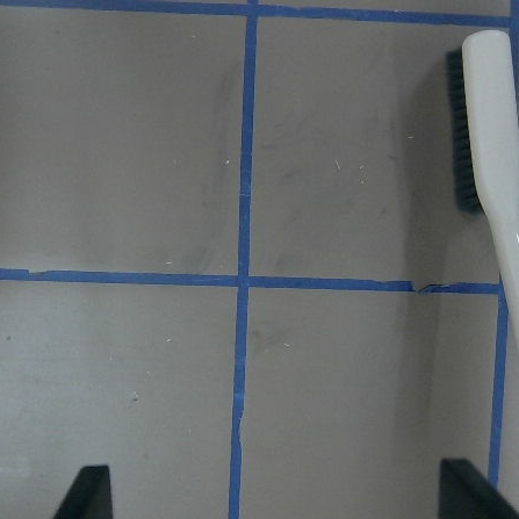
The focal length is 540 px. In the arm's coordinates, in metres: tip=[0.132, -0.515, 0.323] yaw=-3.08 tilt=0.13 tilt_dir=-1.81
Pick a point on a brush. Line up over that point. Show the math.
Brush: pixel (490, 116)
Where the gripper would land: (234, 353)
Error right in the picture ≈ 0.207 m
Error up in the picture ≈ 0.191 m
Picture right, in the arm's axes = (cos(yaw), sin(yaw)) = (cos(-3.08), sin(-3.08)) = (-0.998, -0.062)
Picture up, in the arm's axes = (-sin(yaw), cos(yaw)) = (0.062, -0.998)
Move = error right × picture right + error up × picture up = 0.207 × (-0.998, -0.062) + 0.191 × (0.062, -0.998) = (-0.195, -0.203) m
New position = tip + move = (0.132, -0.515) + (-0.195, -0.203) = (-0.063, -0.718) m
Length of the move = √((-0.195)² + (-0.203)²) = 0.281 m
Already lined up (within 0.02 m)? 0.281 ≥ 0.02, so no
